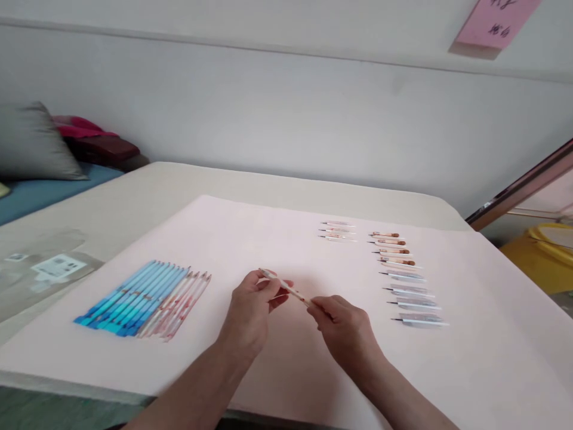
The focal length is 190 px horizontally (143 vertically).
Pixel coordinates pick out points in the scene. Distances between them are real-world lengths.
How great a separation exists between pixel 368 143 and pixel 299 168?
28.4cm

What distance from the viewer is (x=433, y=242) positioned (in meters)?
0.53

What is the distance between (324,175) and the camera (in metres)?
0.79

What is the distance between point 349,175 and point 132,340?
828mm

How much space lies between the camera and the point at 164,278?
38.8cm

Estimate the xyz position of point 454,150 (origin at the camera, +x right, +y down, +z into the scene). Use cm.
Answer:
(61.6, -31.4, 67.1)

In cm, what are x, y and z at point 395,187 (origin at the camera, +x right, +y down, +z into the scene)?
(44.8, -15.4, 75.9)

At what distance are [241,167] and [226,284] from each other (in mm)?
637

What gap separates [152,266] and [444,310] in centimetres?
60.9

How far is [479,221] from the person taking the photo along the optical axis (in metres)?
0.89

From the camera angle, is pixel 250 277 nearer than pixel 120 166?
Yes

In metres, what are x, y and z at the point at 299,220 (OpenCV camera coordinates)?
(0.041, 0.023, 0.576)

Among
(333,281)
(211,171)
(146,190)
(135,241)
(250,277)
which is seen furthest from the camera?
(211,171)

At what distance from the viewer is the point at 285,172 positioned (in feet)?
2.65

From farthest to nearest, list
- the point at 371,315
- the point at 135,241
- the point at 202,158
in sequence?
1. the point at 202,158
2. the point at 135,241
3. the point at 371,315

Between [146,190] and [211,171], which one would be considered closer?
[146,190]

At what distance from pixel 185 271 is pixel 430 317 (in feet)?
1.65

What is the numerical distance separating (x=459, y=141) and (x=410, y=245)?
0.56 m

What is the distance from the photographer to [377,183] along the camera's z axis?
75.7 cm

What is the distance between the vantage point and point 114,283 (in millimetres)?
369

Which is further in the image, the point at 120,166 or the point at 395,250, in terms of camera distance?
the point at 120,166

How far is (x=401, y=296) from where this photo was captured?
1.272 ft

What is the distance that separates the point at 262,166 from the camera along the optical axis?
80.2 centimetres
